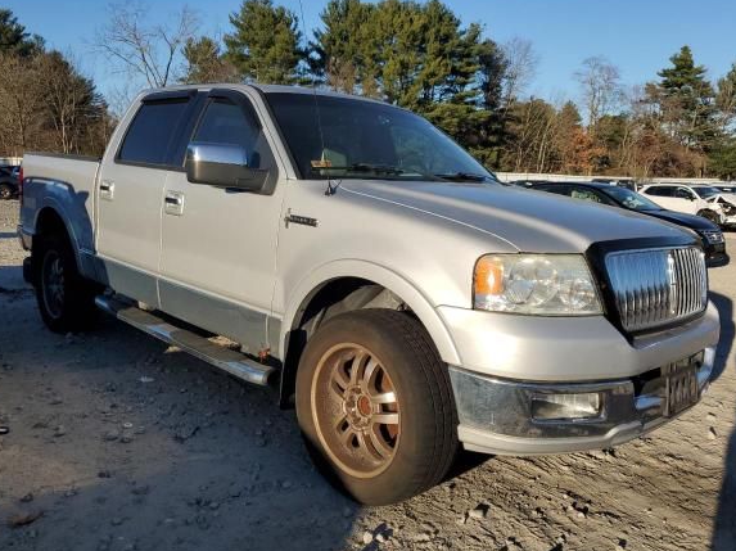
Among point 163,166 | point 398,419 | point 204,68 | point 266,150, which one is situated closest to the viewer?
point 398,419

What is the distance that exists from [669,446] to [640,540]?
121 centimetres

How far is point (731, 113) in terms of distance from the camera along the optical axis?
6323 centimetres

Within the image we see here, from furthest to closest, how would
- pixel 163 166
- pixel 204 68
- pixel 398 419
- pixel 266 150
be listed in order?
1. pixel 204 68
2. pixel 163 166
3. pixel 266 150
4. pixel 398 419

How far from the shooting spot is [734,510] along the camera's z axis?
3129mm

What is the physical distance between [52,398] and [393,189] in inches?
106

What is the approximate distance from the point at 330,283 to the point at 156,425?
153 centimetres

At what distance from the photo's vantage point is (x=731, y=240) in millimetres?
19305

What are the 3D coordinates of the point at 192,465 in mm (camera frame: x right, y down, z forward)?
(-916, 989, 3348)

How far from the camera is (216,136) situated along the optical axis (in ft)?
13.4

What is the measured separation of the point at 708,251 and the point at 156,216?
11562mm

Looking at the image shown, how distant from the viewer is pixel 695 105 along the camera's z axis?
62.0m

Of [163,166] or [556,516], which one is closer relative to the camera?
[556,516]

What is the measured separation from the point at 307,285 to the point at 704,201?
2288cm

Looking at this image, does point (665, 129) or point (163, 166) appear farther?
point (665, 129)

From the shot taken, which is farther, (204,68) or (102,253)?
(204,68)

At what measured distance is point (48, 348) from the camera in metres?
5.31

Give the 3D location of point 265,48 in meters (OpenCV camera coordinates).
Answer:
(-5.93, -13.12, 36.86)

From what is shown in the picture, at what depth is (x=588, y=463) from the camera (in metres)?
3.61

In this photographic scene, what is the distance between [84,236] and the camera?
5068mm

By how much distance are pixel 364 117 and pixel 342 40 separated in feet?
139

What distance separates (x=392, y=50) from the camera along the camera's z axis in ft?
151

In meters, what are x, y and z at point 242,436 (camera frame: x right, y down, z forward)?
(-0.74, 0.94, 3.75)
